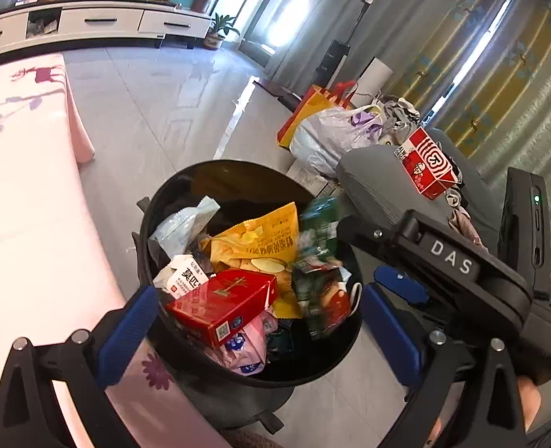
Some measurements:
From the camera's viewpoint, the farther of the red-and-white carton at pixel (427, 168) and the red box at pixel (224, 311) is the red-and-white carton.
Measured from the camera, the green bag at pixel (320, 255) is 208 mm away.
Comparing how far the white box at pixel (185, 279) and the grey sofa at pixel (373, 182) are from the camera, the farther is the grey sofa.
The photo places the black bin at pixel (311, 359) at a depth of 216 mm.
The straight-line distance between the green bag at pixel (320, 255) and the pale blue wrapper at pixel (187, 222) is 124 mm.
